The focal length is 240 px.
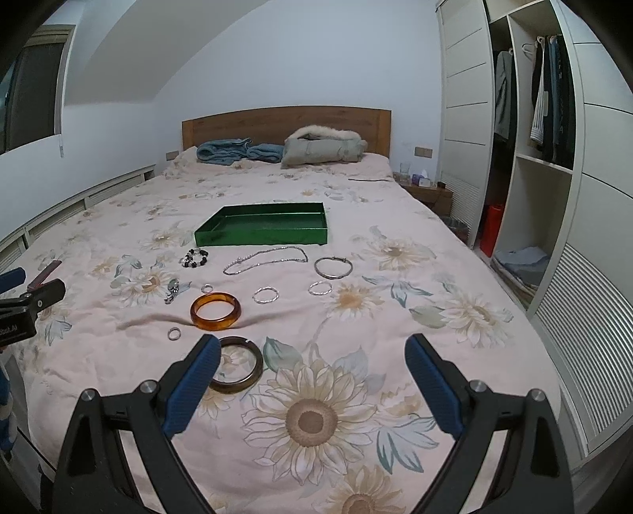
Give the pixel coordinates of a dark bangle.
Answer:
(237, 370)

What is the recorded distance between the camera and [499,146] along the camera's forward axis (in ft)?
3.336

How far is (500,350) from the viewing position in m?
0.234

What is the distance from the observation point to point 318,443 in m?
0.178

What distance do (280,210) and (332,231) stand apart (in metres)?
0.199

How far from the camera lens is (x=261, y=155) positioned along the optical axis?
1569 millimetres

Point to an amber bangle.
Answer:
[216, 310]

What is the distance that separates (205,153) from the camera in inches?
60.99

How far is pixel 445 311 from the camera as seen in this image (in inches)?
12.13

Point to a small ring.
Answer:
[173, 334]

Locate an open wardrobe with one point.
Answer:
(534, 158)

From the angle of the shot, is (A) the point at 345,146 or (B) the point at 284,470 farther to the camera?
(A) the point at 345,146

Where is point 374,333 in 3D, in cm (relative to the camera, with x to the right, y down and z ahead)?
(7.7, 8.4, 28.9)

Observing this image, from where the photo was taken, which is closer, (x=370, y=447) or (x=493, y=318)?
(x=370, y=447)

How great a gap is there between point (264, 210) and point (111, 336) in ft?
1.737

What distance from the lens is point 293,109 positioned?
1665 millimetres

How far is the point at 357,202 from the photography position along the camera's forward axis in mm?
818

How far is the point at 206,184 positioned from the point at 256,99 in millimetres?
1098

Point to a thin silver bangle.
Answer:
[333, 268]

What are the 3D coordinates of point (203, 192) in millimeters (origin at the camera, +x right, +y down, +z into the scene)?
(-498, -334, 983)

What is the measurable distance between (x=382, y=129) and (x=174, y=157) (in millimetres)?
1956

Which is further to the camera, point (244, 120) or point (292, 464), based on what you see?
point (244, 120)

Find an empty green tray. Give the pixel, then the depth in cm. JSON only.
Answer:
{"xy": [269, 237], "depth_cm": 50.4}
